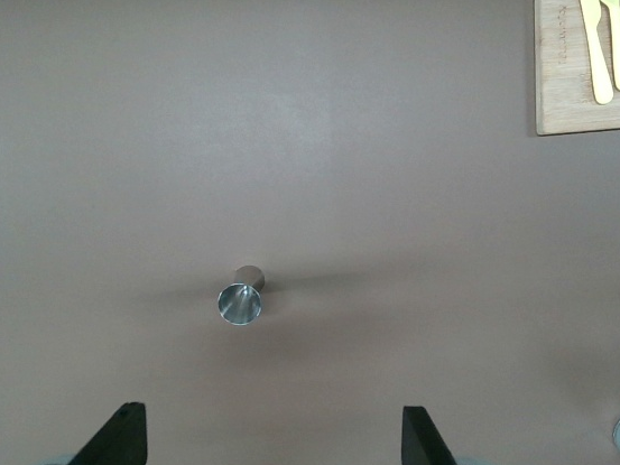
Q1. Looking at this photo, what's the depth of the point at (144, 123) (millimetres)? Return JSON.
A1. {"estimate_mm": 553}

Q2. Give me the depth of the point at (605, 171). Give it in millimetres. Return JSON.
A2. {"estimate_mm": 590}

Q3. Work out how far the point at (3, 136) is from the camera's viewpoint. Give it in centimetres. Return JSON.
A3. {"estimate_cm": 54.6}

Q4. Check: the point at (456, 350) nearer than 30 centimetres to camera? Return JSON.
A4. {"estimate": false}

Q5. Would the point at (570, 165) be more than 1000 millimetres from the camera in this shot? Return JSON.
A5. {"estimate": false}

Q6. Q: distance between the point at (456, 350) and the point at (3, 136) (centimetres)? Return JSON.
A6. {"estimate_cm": 66.8}

